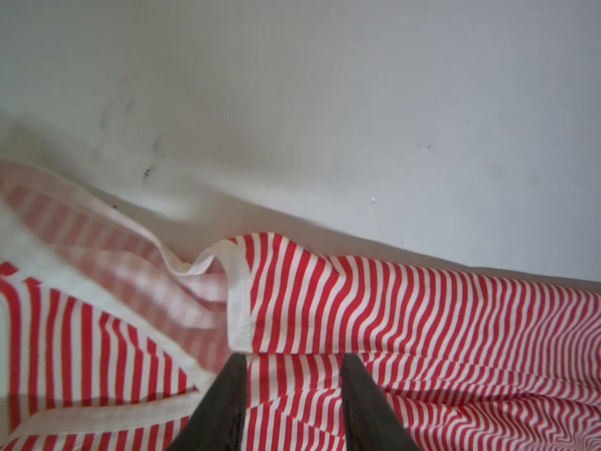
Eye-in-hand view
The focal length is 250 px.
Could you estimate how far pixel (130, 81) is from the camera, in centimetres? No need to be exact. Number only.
13
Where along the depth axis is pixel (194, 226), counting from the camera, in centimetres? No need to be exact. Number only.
15
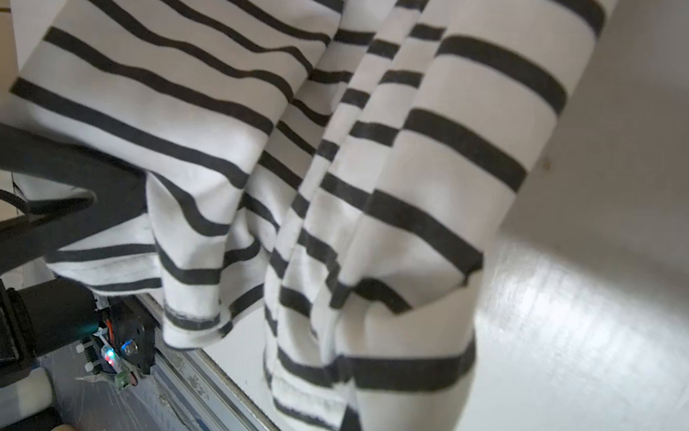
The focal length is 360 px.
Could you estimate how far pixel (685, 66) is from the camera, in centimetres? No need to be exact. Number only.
9
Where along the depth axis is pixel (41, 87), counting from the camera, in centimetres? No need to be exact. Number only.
12
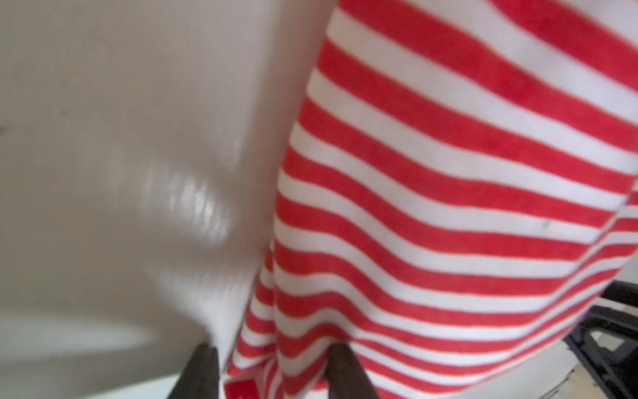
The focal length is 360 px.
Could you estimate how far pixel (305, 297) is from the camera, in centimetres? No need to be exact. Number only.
9
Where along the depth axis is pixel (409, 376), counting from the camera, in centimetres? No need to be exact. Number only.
10
